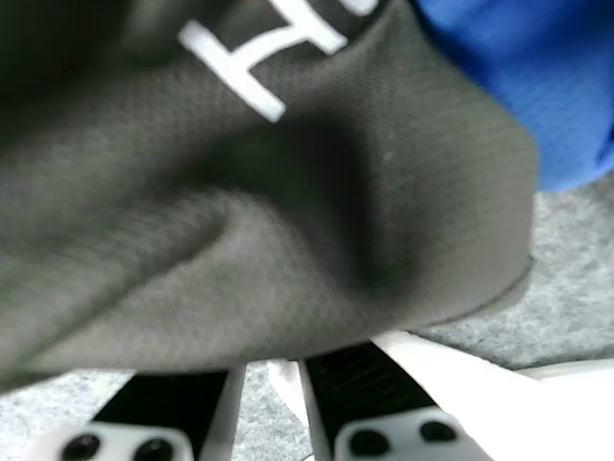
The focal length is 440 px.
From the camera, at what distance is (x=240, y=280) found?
66mm

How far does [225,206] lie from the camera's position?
0.212 feet

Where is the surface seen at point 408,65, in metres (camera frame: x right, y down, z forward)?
(0.018, -0.026, 0.071)

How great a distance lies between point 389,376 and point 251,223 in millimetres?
46

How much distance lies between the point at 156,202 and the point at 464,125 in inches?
1.93

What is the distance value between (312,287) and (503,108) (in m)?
0.042

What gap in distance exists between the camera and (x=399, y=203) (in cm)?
7.0

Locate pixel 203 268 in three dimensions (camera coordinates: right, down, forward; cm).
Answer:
(-1.4, 0.6, 6.6)

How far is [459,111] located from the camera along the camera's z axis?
69 millimetres

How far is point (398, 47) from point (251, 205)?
0.035 m

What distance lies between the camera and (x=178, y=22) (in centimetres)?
6.5

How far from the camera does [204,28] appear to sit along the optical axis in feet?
0.218

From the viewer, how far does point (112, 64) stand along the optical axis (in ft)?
0.212

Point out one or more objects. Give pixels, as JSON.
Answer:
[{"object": "crumpled blue shirt", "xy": [537, 78]}, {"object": "black shirt", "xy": [248, 191]}]

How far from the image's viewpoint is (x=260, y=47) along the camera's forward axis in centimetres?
6.8
